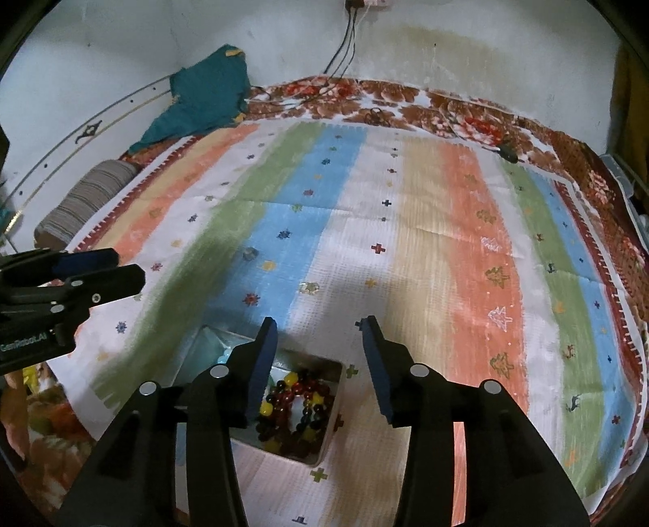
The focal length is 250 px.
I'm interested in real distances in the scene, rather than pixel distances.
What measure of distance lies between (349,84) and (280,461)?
1.085m

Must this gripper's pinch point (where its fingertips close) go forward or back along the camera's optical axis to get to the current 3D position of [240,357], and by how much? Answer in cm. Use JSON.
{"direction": "back", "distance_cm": 4.2}

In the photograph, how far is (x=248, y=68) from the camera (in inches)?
32.56

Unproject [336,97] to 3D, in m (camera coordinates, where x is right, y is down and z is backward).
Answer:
(0.048, -0.618, -0.770)

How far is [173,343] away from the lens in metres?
0.262

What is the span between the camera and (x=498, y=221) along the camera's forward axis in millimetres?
375

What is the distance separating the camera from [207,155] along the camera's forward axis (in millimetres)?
584

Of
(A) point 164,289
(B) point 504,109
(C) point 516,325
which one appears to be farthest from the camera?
(B) point 504,109

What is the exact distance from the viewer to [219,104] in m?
0.731

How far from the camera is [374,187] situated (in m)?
0.439

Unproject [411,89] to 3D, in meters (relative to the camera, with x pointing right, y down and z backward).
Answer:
(0.318, -0.641, -0.704)

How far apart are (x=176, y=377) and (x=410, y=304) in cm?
26.7

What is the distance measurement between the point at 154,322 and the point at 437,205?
0.487 metres

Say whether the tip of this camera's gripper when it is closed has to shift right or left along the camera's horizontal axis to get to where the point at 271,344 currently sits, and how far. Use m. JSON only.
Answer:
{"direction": "left", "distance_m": 0.025}

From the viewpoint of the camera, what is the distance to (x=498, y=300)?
0.282m

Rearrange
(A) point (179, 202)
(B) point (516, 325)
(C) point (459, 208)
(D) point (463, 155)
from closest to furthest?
(B) point (516, 325), (C) point (459, 208), (A) point (179, 202), (D) point (463, 155)

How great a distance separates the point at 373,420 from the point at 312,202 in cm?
34.5

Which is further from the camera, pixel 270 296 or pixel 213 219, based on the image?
pixel 213 219

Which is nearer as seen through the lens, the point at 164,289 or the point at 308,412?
the point at 308,412

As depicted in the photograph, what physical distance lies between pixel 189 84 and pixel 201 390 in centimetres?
125.8

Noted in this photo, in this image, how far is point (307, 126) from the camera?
25.24 inches

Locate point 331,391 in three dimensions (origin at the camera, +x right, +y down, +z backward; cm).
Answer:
(0.8, 12.5, -22.5)

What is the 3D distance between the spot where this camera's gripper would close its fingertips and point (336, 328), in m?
0.155

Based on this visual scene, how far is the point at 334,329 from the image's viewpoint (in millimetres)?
278

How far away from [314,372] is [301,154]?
0.479m

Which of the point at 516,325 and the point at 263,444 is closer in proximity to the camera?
the point at 263,444

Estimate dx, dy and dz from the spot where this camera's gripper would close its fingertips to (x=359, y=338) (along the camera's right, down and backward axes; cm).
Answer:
(3.9, 4.5, -14.0)
